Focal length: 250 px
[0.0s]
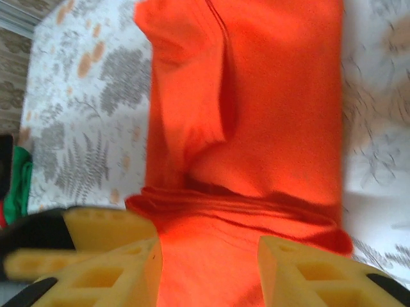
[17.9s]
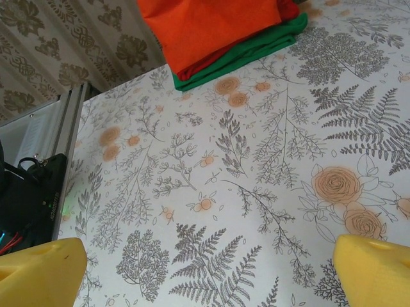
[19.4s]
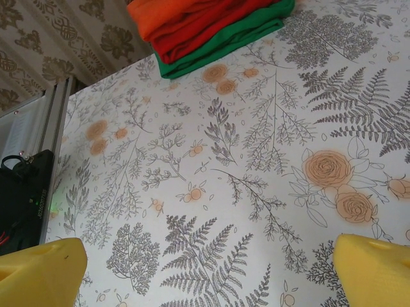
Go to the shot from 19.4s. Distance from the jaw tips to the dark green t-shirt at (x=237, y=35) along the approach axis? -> About 34.5 cm.
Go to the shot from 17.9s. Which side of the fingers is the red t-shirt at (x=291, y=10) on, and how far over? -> Right by 12.9 cm.
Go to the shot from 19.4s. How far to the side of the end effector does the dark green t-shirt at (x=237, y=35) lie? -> Right by 4.7 cm.
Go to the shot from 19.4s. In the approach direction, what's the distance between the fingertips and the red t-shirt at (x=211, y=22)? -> About 34.0 cm.
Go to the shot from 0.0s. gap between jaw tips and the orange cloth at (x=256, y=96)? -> About 11.2 cm.
